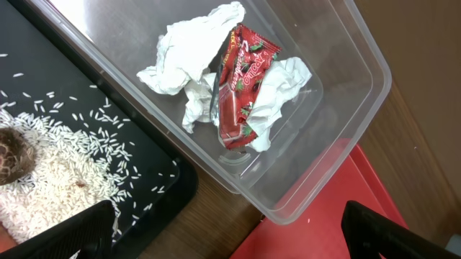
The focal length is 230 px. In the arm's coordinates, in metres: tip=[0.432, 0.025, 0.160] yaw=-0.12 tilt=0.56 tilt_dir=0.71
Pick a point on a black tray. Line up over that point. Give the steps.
Black tray: pixel (40, 60)
Spot straight below the gripper: (167, 153)
Offset right in the image: about -0.108 m
Offset up in the image: about 0.088 m
Image right, in the arm's axes = (cos(yaw), sin(yaw)) = (cos(-0.12), sin(-0.12)) = (0.993, -0.120)
Image up, in the arm's axes = (-sin(yaw), cos(yaw)) = (0.120, 0.993)
Move = offset right * image right + offset up * image up = -0.108 * (0.993, -0.120) + 0.088 * (0.120, 0.993) = (-0.097, 0.100) m
New position = tip + move = (0.432, 0.025) + (-0.097, 0.100) = (0.335, 0.125) m
Distance to move = sqrt((-0.097)^2 + 0.100^2) = 0.139 m
Lined up to begin with (within 0.02 m)? 0.139 >= 0.02, so no
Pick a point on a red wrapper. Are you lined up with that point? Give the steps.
Red wrapper: pixel (252, 52)
Spot straight below the gripper: (167, 153)
Offset right in the image: about 0.081 m
Offset up in the image: about 0.106 m
Image right, in the arm's axes = (cos(yaw), sin(yaw)) = (cos(-0.12), sin(-0.12)) = (0.993, -0.120)
Image up, in the arm's axes = (-sin(yaw), cos(yaw)) = (0.120, 0.993)
Move = offset right * image right + offset up * image up = 0.081 * (0.993, -0.120) + 0.106 * (0.120, 0.993) = (0.093, 0.096) m
New position = tip + move = (0.432, 0.025) + (0.093, 0.096) = (0.525, 0.121) m
Distance to move = sqrt(0.093^2 + 0.096^2) = 0.134 m
Lined up (within 0.02 m)? 0.134 >= 0.02, so no
